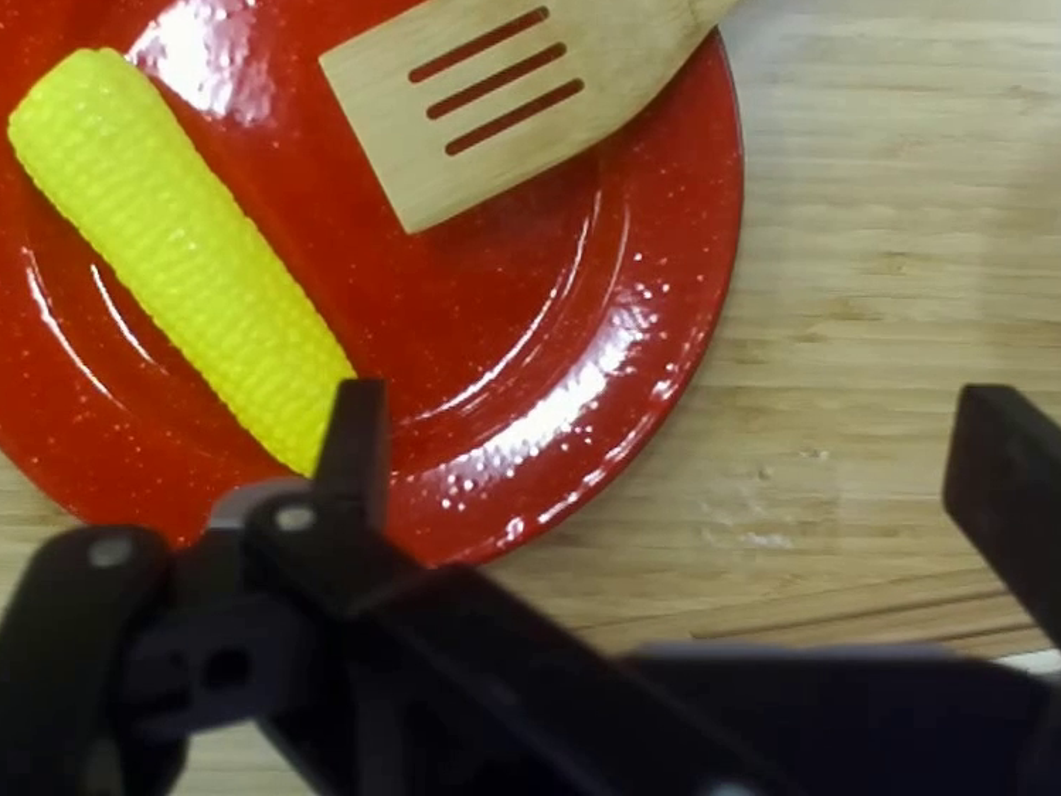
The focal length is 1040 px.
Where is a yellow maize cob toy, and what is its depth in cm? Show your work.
Location: (108, 156)
Edge pixels: (141, 305), (245, 216)
Size in pixels = √((245 - 141)² + (305 - 216)²) = 137 px
Physical size ≈ 3.9 cm
Depth = focal length × physical size / size in pixels = 1040 × 3.9 / 137 = 29.6 cm
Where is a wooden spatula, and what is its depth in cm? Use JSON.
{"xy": [512, 71], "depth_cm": 30.4}
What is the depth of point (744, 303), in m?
0.344
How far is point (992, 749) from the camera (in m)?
0.085
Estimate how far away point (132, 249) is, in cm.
29.3
